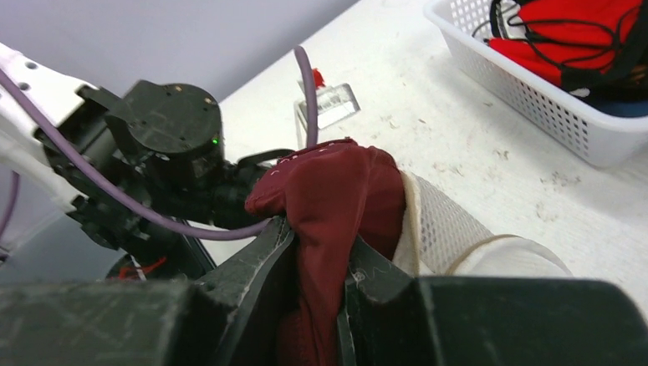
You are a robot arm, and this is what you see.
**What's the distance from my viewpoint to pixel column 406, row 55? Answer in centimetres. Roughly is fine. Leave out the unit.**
64

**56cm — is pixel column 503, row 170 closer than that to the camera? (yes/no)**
yes

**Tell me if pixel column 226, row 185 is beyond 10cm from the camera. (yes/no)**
yes

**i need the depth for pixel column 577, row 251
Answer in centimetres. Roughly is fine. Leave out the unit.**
35

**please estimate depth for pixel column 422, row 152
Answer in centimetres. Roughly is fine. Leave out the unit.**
49

